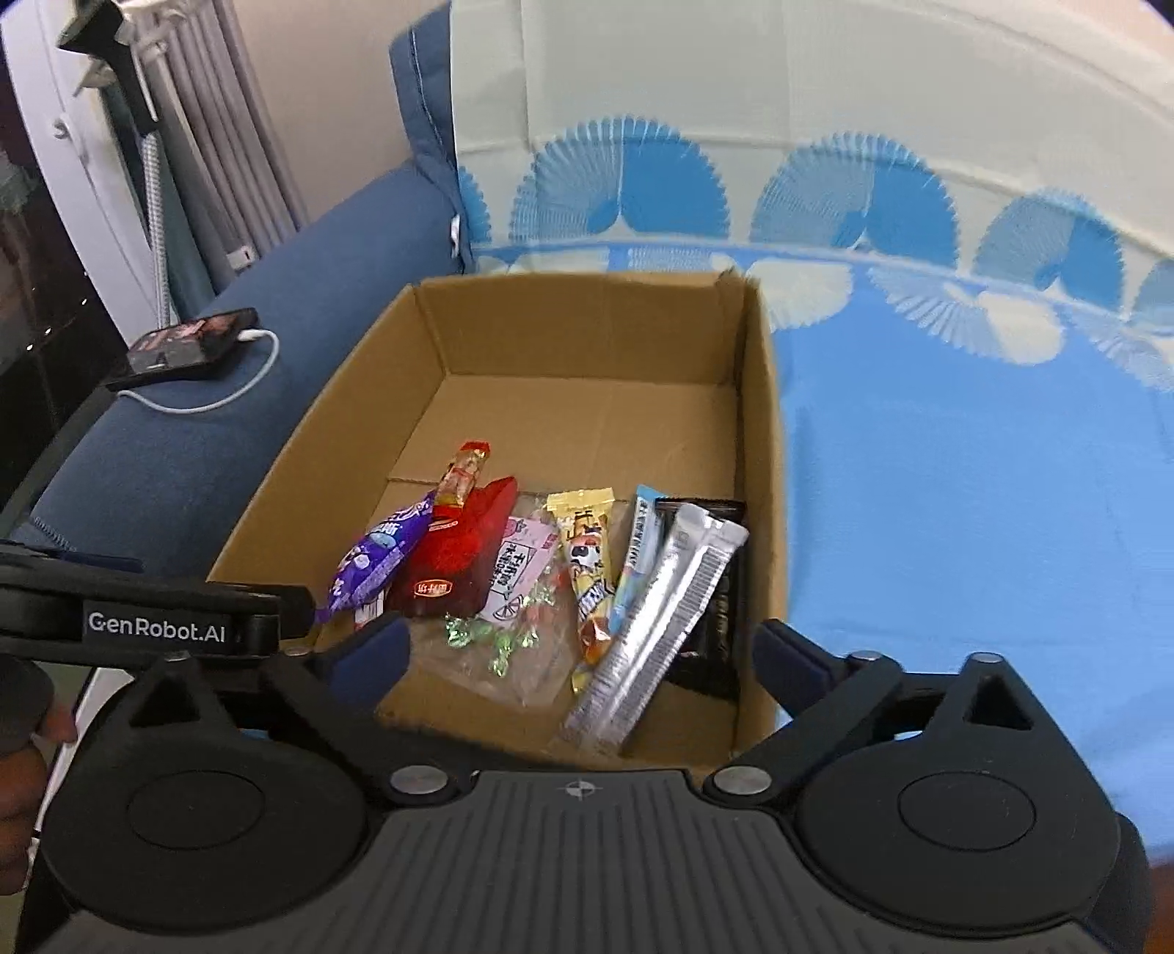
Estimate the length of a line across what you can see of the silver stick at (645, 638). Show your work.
Physical size ≈ 13.8 cm
Edge pixels: (582, 747), (715, 518)
Apparent size = sqrt((715 - 582)^2 + (747 - 518)^2) = 265 px
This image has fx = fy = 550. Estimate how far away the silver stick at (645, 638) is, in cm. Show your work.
Depth = focal length * physical size / apparent size = 550 * 13.8 / 265 = 28.6 cm
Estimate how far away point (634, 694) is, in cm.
26.0
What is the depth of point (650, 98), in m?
0.514
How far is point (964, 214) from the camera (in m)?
0.488
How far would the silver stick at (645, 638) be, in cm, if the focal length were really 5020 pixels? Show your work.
Depth = focal length * physical size / apparent size = 5020 * 13.8 / 265 = 261.4 cm
